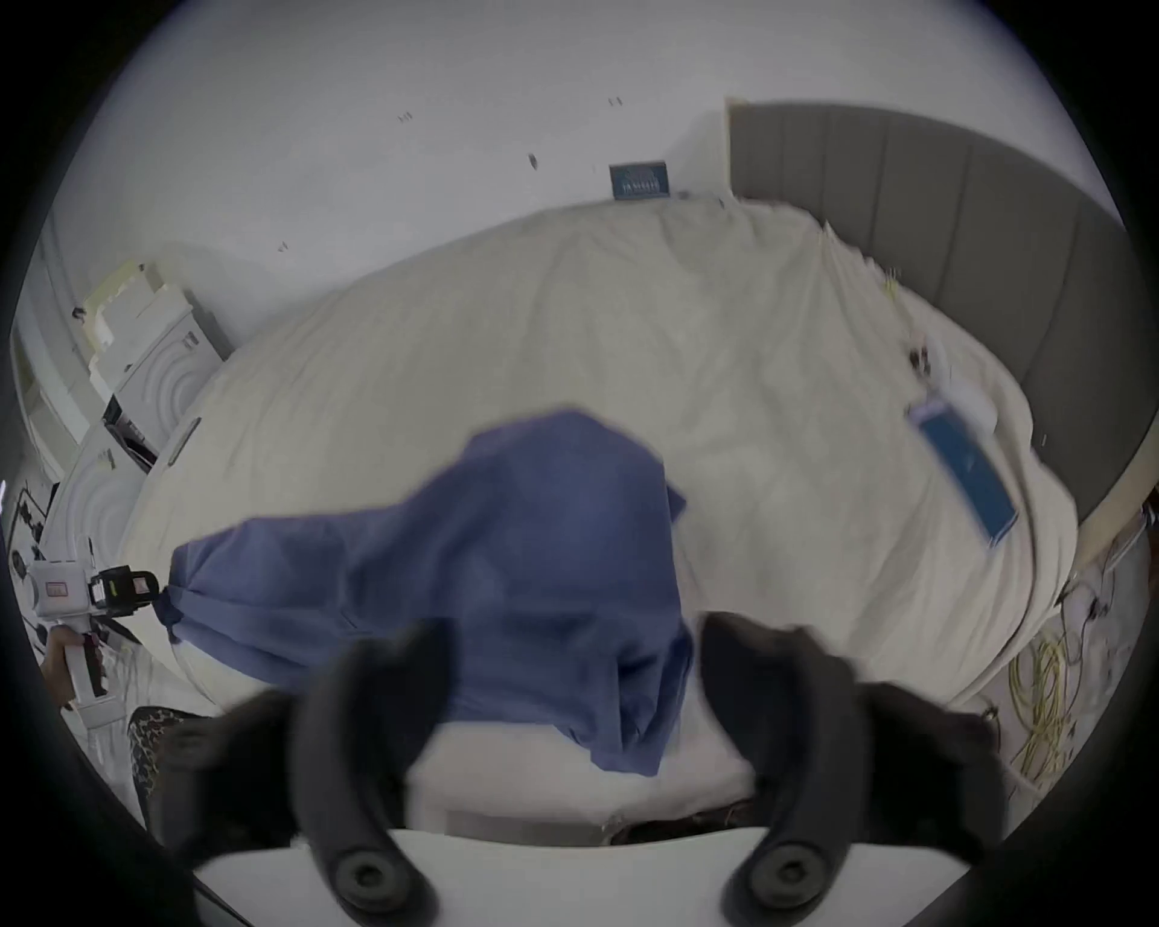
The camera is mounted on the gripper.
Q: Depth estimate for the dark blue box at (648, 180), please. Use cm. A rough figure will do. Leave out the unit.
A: 82
